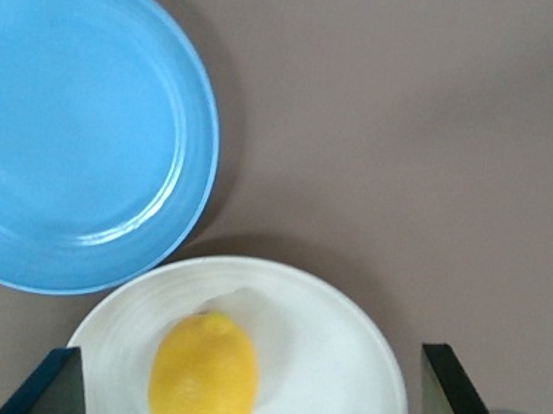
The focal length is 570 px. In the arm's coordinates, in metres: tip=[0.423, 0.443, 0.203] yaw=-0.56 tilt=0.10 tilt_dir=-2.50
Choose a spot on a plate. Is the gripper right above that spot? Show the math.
Plate: pixel (331, 413)
Where the gripper would land: (281, 176)
Gap right in the image: about 0.032 m
Gap up in the image: about -0.155 m
Image right, in the arm's axes = (cos(yaw), sin(yaw)) = (cos(-0.56), sin(-0.56)) = (0.847, -0.531)
Image up, in the arm's axes = (-sin(yaw), cos(yaw)) = (0.531, 0.847)
Move = gap right * image right + gap up * image up = 0.032 * (0.847, -0.531) + (-0.155) * (0.531, 0.847) = (-0.055, -0.148) m
New position = tip + move = (0.423, 0.443) + (-0.055, -0.148) = (0.368, 0.295) m
Distance to move = sqrt((-0.055)^2 + (-0.148)^2) = 0.158 m
Lined up (within 0.02 m)? 0.158 >= 0.02, so no
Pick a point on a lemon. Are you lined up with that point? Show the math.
Lemon: pixel (206, 386)
Where the gripper would land: (281, 176)
Gap right in the image: about -0.039 m
Gap up in the image: about -0.100 m
Image right, in the arm's axes = (cos(yaw), sin(yaw)) = (cos(-0.56), sin(-0.56)) = (0.847, -0.531)
Image up, in the arm's axes = (-sin(yaw), cos(yaw)) = (0.531, 0.847)
Move = gap right * image right + gap up * image up = -0.039 * (0.847, -0.531) + (-0.100) * (0.531, 0.847) = (-0.086, -0.064) m
New position = tip + move = (0.423, 0.443) + (-0.086, -0.064) = (0.337, 0.379) m
Distance to move = sqrt((-0.086)^2 + (-0.064)^2) = 0.107 m
Lined up (within 0.02 m)? 0.107 >= 0.02, so no
